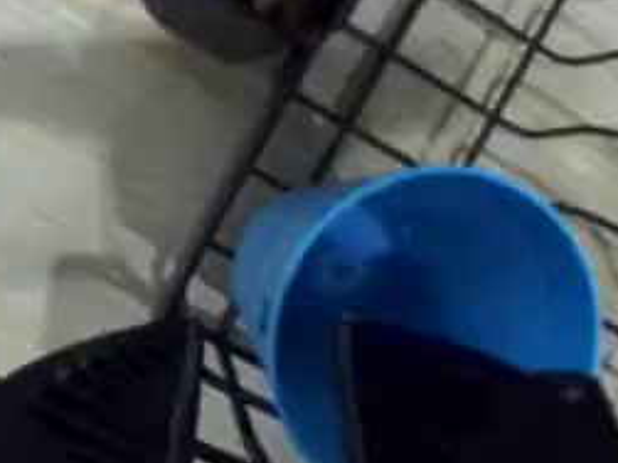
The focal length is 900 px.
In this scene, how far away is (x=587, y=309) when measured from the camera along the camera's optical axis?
0.205 m

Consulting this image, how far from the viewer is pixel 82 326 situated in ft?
0.964

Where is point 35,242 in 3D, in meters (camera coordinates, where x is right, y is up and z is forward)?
(-0.088, -0.004, 0.286)

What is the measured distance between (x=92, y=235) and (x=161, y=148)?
0.036 m

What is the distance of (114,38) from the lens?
0.285 metres

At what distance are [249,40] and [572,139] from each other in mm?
174

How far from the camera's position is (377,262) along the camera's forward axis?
0.894ft

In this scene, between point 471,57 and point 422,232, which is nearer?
point 422,232

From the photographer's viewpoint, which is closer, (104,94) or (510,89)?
(104,94)

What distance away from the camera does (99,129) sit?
0.942 ft

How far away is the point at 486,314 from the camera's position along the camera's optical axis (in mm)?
243

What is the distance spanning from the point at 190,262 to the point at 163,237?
1.8 centimetres

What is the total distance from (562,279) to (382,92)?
121 mm

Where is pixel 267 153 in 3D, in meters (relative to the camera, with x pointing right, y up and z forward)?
(-0.014, 0.026, 0.303)

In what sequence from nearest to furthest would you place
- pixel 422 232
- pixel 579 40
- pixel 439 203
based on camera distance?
pixel 439 203 < pixel 422 232 < pixel 579 40

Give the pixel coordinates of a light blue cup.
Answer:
[427,314]

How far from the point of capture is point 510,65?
32.4cm

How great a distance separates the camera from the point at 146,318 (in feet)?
0.983
